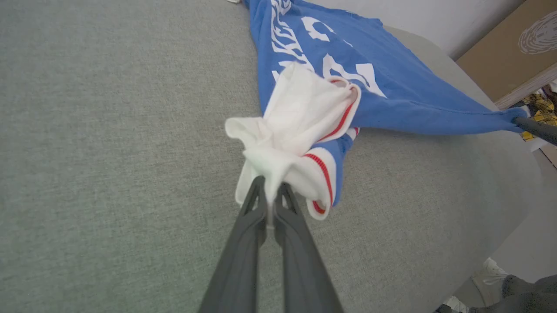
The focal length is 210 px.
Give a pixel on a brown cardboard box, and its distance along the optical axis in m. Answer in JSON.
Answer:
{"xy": [505, 52], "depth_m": 0.806}

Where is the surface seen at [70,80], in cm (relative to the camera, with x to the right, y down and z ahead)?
(-14.6, -4.9, 14.6)

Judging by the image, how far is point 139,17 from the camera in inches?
8.09

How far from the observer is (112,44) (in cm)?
17.5

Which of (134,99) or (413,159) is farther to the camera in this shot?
(413,159)

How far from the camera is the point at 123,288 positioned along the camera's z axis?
0.350ft

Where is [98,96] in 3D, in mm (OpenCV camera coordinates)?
(-125, -38, 147)

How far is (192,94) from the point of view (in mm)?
172

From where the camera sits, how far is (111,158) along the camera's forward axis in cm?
13.0

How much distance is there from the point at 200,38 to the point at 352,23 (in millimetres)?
262

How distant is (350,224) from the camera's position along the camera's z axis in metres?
0.17

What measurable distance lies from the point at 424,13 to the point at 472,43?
1.595 feet

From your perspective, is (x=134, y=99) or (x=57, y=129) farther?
(x=134, y=99)

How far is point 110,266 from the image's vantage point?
0.356 feet

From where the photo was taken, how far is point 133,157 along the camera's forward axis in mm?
135

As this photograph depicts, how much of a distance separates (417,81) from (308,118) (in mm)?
285

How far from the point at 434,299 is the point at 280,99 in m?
0.22

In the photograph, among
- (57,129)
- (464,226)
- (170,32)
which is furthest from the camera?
(464,226)
